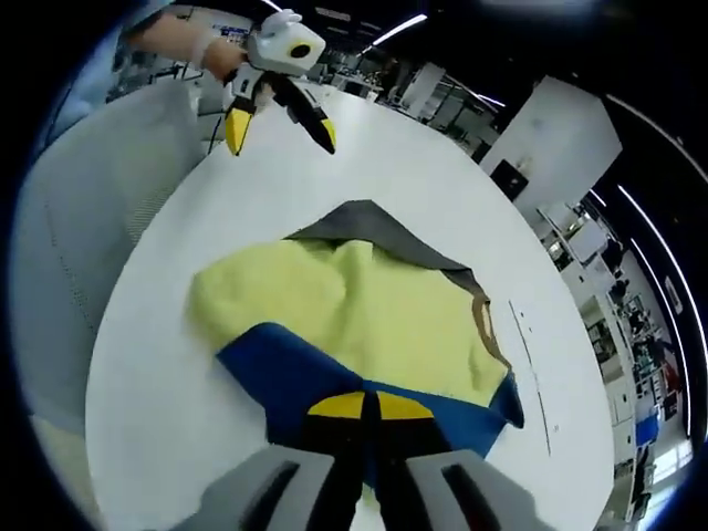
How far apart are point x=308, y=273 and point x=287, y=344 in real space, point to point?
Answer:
8 cm
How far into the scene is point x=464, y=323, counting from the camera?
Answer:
27 cm
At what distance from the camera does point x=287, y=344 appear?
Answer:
13 cm
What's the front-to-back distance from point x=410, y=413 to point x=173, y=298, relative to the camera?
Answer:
6 cm
